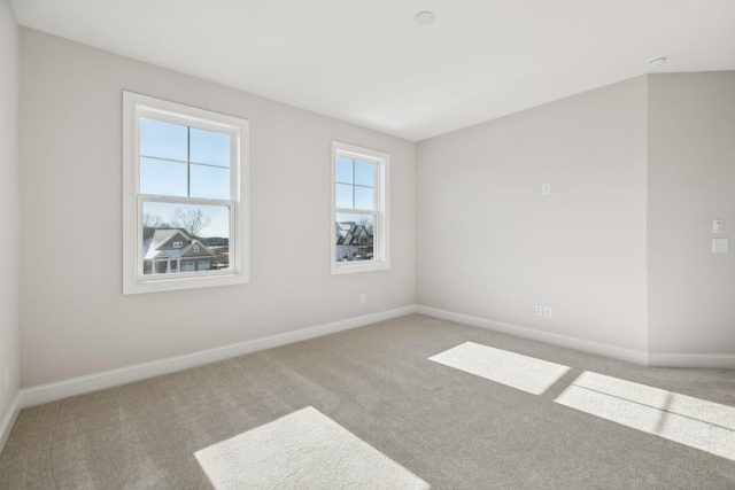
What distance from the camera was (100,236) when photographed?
2.65 m

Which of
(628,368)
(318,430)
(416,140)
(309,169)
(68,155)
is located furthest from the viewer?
(416,140)

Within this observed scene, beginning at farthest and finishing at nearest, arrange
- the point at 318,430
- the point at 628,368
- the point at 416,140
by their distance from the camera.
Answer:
the point at 416,140
the point at 628,368
the point at 318,430

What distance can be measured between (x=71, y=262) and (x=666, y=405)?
14.6ft

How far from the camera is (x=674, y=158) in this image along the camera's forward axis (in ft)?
9.98

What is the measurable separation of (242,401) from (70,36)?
2.98 metres

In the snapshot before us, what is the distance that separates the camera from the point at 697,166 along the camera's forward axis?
118 inches

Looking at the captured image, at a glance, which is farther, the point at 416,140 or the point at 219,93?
the point at 416,140

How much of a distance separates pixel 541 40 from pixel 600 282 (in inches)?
92.2

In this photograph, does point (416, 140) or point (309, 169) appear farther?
point (416, 140)

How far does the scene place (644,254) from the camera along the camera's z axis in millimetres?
3096

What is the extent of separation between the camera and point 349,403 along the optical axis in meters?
2.43

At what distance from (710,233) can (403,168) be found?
3420 mm

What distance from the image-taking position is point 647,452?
1.86 m

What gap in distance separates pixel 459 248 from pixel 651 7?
9.80ft

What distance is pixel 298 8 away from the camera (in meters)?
2.20

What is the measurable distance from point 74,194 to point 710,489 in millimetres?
4250

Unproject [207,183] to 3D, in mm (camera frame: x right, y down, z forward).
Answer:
(-1548, -599, 3242)

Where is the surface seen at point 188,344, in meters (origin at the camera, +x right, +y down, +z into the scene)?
(-1.64, 0.92, 3.08)

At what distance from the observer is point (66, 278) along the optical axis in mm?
2510

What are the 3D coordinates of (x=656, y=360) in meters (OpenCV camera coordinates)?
(2.64, 1.06, 3.06)

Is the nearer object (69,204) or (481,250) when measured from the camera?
(69,204)

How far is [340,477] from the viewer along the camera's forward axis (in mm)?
1688
